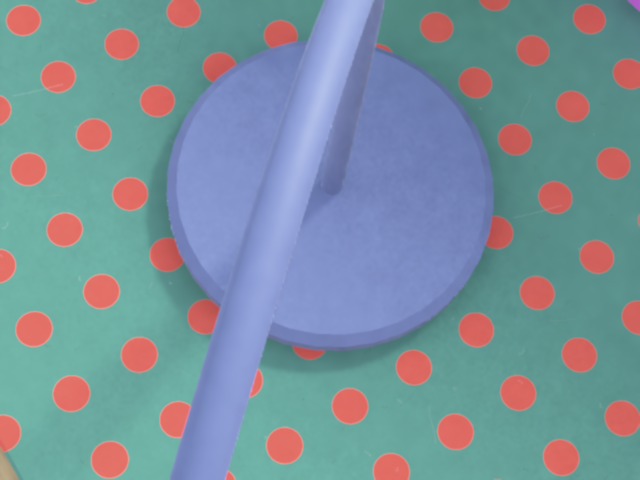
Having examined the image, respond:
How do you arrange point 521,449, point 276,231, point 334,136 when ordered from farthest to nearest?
point 521,449, point 334,136, point 276,231

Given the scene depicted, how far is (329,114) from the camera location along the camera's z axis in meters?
0.32

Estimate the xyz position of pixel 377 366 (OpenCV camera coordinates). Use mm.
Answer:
(29, 63, 724)

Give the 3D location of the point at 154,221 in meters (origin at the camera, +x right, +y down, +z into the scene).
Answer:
(-0.084, -0.009, 0.739)

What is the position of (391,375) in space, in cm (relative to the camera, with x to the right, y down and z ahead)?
(3.6, 6.7, 72.3)

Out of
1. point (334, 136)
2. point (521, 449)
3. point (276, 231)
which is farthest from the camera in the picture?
point (521, 449)

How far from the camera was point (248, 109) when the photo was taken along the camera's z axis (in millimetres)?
743

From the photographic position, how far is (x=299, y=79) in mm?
325

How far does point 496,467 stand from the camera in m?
0.71

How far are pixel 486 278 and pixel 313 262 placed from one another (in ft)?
0.30

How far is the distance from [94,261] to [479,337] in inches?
7.78

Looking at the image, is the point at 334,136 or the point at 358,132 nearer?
the point at 334,136

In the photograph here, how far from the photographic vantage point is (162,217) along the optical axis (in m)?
0.74

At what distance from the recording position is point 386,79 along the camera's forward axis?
75.4cm

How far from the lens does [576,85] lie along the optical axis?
78.0 cm

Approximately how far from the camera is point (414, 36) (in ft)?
2.57

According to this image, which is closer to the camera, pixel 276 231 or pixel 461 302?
pixel 276 231

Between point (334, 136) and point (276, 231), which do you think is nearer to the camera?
point (276, 231)

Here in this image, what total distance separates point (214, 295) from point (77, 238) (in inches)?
3.08

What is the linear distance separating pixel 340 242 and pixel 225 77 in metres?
0.11

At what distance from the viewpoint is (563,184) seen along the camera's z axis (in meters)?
0.76

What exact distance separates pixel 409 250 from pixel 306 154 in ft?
1.36

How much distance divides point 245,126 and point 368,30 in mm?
237
